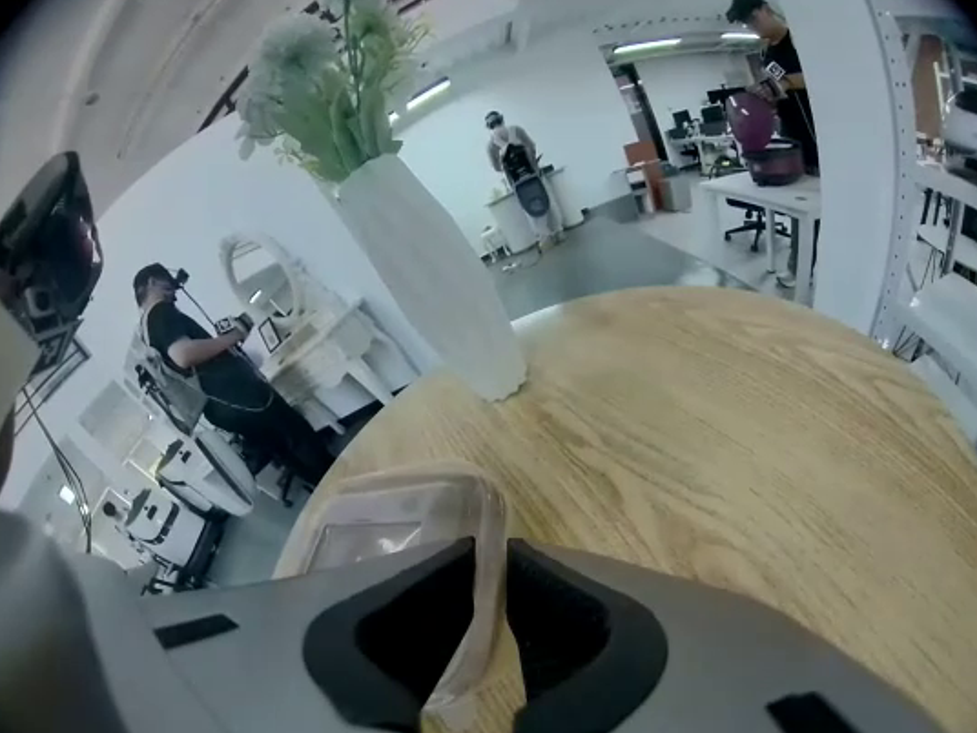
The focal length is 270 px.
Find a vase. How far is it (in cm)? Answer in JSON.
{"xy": [429, 276], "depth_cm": 17.6}
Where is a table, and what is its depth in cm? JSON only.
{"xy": [733, 438], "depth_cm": 12.9}
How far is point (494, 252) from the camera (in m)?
3.474
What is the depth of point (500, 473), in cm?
19.9
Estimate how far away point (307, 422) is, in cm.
124.8
